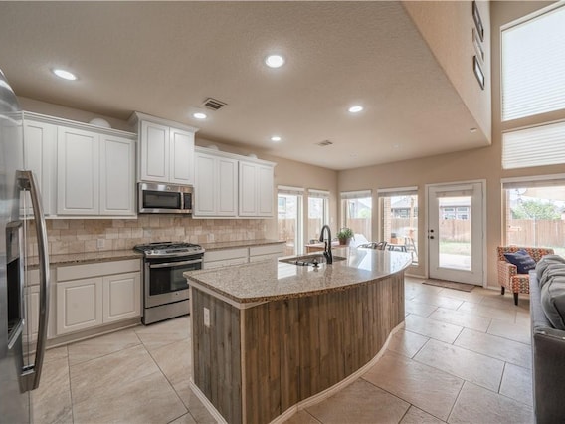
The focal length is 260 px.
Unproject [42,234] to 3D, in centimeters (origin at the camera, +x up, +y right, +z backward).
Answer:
(-9, -96, -104)

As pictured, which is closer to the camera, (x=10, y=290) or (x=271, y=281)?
(x=10, y=290)

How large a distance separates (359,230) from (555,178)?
366cm

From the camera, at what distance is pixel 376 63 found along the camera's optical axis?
7.40 ft

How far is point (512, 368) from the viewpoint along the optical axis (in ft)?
7.70

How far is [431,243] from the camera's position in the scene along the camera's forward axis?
559cm

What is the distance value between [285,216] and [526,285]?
417 centimetres

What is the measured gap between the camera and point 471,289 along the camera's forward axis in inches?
188

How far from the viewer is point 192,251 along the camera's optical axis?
348 cm

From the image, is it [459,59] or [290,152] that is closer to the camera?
[459,59]

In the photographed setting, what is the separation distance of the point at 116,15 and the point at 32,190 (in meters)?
1.41

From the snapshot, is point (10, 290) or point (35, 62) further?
point (35, 62)

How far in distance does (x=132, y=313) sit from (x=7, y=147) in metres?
2.77

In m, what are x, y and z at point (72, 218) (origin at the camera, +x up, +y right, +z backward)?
(-0.07, -2.40, -2.95)

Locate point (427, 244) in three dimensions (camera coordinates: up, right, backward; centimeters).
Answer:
(-69, 308, -564)

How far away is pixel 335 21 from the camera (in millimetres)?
1788

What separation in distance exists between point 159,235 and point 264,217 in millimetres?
1858

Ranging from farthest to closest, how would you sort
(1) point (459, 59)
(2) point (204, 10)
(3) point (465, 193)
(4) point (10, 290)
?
(3) point (465, 193), (1) point (459, 59), (2) point (204, 10), (4) point (10, 290)

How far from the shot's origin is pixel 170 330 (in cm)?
307

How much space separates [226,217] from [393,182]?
403cm

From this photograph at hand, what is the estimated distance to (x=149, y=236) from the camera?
376 cm

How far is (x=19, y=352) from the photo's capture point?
0.98 metres

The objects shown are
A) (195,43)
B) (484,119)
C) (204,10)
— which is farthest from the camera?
(484,119)
